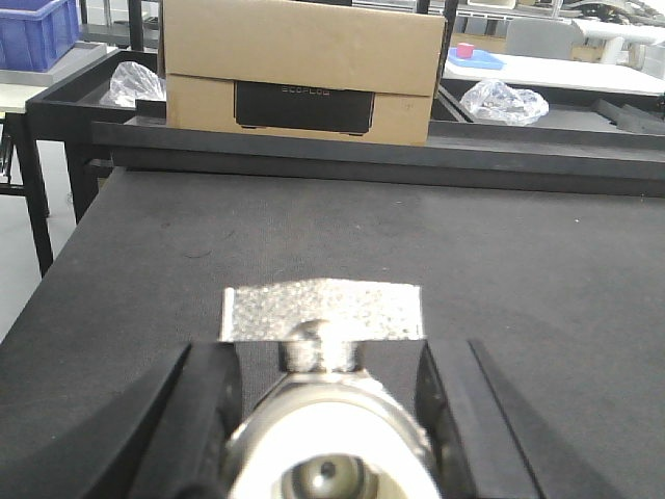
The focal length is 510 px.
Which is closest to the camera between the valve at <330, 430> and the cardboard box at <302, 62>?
the valve
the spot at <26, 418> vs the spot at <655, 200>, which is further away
the spot at <655, 200>
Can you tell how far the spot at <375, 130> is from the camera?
approx. 0.901 m
